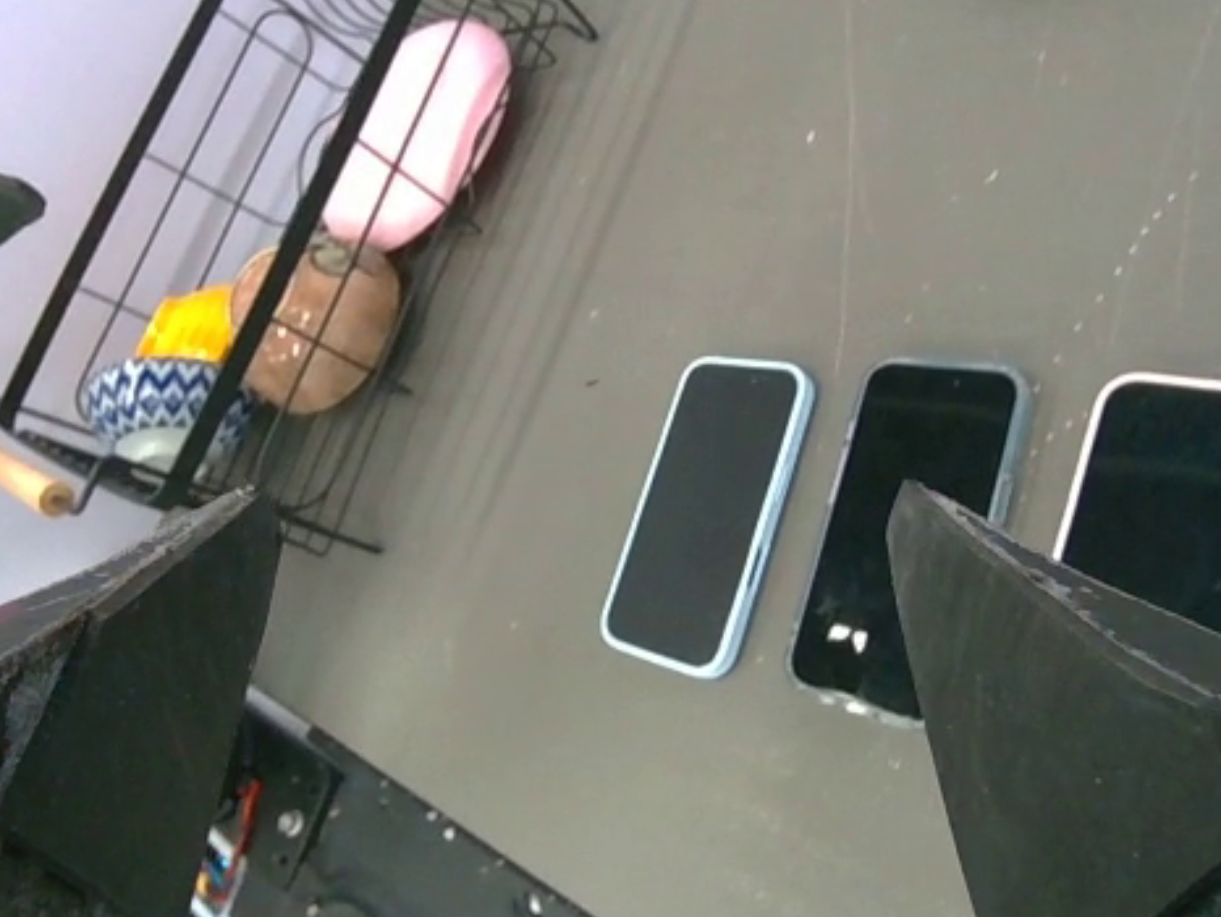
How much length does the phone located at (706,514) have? 151mm
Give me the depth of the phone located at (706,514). 489mm
